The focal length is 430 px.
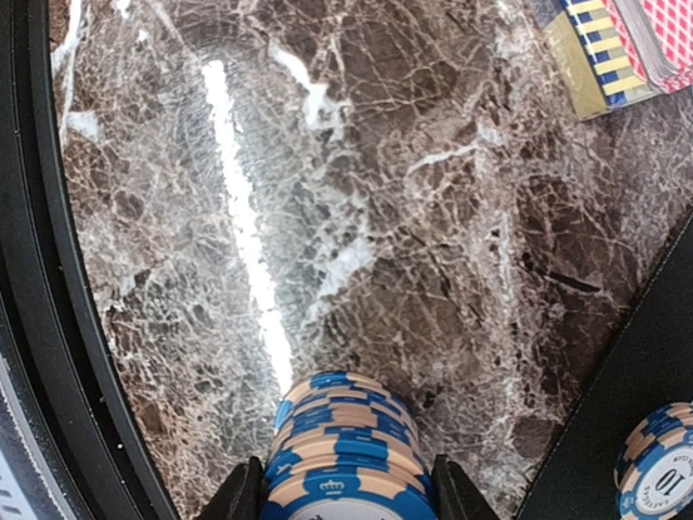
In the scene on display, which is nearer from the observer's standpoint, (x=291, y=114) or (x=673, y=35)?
(x=673, y=35)

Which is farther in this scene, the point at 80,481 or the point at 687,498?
the point at 80,481

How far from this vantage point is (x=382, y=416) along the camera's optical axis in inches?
3.80

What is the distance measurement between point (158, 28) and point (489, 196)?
0.106 meters

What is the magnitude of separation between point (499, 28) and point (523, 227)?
5.4cm

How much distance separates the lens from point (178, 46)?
10.7 cm

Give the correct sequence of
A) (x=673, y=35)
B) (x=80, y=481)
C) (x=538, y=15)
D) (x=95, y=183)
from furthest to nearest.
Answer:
(x=80, y=481), (x=95, y=183), (x=538, y=15), (x=673, y=35)

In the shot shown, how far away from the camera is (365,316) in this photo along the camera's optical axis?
114mm

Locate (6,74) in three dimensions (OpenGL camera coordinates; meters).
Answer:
(-0.123, 0.068, -0.112)

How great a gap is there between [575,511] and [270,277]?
0.428 ft

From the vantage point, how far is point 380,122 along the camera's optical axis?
10.6 centimetres

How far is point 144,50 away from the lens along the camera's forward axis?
0.353 ft

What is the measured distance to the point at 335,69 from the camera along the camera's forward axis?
10.5 centimetres

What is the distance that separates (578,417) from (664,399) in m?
0.033

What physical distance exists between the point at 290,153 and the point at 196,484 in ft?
0.375

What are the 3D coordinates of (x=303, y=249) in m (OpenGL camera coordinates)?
(-0.011, 0.003, -0.113)

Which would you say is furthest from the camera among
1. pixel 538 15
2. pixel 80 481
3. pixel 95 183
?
pixel 80 481

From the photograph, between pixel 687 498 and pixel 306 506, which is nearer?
pixel 306 506

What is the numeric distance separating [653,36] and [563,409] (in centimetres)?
10.4

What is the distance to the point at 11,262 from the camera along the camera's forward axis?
12.2 centimetres

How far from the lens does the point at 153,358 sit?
12.3cm

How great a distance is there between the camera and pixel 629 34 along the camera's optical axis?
0.246ft

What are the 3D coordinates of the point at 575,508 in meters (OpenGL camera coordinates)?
(0.080, -0.086, -0.117)
